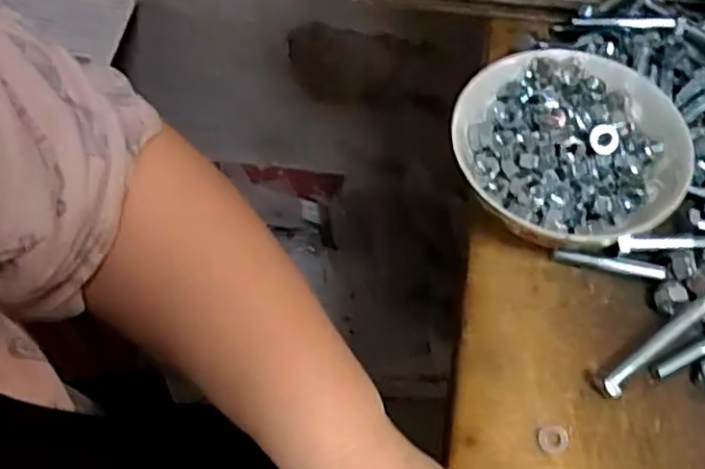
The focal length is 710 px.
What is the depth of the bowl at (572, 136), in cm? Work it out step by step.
Edge pixels: (452, 148), (694, 148)
Real size ≈ 14.3 cm
Apparent size = 694 − 452 = 242 px
Distance from the camera = focal length × real size / apparent size = 710 × 14.3 / 242 = 42.0 cm
